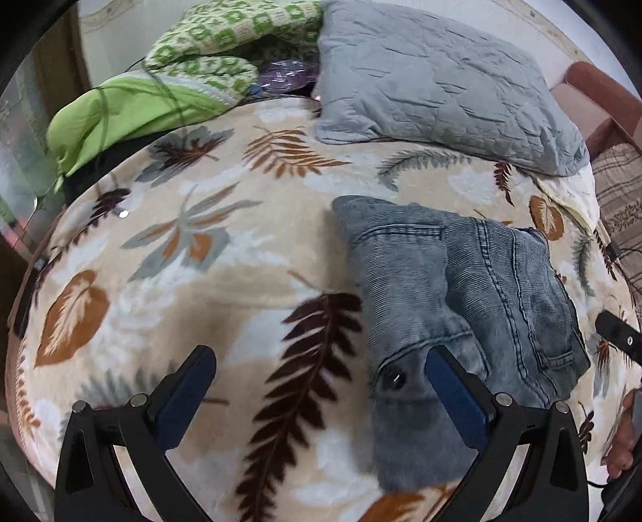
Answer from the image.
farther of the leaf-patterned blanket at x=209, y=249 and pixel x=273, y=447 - the leaf-patterned blanket at x=209, y=249
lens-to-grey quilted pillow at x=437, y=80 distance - 283 millimeters
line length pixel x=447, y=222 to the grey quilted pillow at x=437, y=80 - 318 millimeters
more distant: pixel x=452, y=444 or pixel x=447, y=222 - pixel x=447, y=222
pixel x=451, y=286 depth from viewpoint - 159 millimeters
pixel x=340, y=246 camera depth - 237 millimeters
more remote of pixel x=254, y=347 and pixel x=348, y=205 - pixel x=348, y=205
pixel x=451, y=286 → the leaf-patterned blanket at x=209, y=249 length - 217 millimeters
